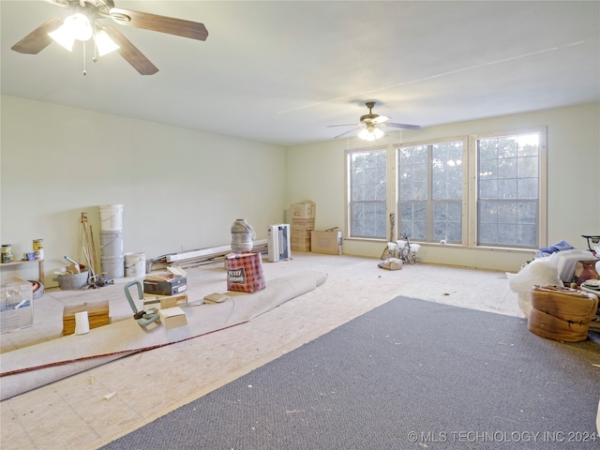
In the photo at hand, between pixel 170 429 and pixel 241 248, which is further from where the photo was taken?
pixel 241 248

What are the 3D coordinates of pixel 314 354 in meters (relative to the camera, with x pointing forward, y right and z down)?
(2.62, 0.12, 1.04)

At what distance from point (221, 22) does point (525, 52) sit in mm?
2929

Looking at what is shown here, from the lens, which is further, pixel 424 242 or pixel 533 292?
pixel 424 242

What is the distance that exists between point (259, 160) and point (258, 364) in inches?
245

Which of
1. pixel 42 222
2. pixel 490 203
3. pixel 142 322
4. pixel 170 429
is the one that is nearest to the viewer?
pixel 170 429

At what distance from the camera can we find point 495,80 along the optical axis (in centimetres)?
398

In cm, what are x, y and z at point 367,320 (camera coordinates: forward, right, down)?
(337, 70, 98)

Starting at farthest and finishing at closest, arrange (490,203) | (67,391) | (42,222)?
(490,203) → (42,222) → (67,391)

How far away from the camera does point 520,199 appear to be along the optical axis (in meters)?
5.72

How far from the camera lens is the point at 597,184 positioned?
196 inches

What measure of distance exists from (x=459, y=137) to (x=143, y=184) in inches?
233

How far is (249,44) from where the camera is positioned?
3.03m

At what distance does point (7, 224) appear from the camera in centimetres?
449

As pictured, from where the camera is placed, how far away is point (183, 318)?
291cm

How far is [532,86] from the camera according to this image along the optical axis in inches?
167

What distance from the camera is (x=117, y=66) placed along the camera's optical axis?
11.3 ft

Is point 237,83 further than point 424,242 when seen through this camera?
No

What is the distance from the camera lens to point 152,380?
2.28m

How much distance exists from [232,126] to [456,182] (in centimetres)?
449

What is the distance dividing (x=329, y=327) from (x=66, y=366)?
2.14 m

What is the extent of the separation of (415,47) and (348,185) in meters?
4.66

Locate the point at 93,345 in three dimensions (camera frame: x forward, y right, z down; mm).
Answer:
(2504, -1585, 924)
